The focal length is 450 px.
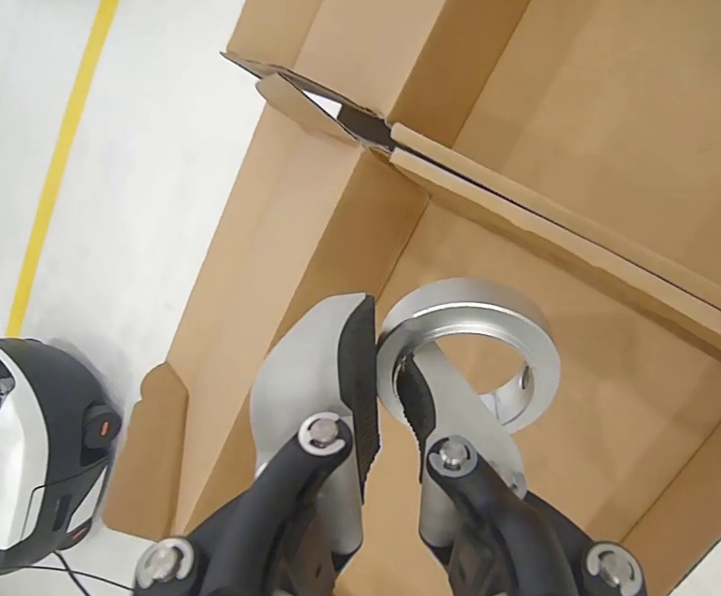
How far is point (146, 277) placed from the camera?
145.1 centimetres

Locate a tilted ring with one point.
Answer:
(517, 317)

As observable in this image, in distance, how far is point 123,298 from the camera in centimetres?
150.4

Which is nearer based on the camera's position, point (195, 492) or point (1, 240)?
point (195, 492)

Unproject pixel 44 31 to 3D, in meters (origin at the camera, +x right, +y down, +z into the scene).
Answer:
(-1.162, -0.978, 1.713)

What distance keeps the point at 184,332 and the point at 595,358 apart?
1.404 ft

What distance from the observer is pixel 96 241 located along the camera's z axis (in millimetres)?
1566

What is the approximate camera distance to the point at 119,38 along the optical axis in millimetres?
1514

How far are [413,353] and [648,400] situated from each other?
17.8 cm

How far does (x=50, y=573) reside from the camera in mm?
1706

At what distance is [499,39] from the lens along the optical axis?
0.26 m

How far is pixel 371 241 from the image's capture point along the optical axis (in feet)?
0.90

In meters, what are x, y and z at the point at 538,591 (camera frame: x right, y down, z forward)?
(0.026, 0.043, 0.059)

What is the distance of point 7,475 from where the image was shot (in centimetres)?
123.2

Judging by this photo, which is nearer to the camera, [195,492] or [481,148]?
[481,148]

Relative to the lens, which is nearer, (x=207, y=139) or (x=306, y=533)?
(x=306, y=533)

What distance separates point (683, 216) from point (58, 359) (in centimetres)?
172.3

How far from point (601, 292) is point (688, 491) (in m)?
0.11
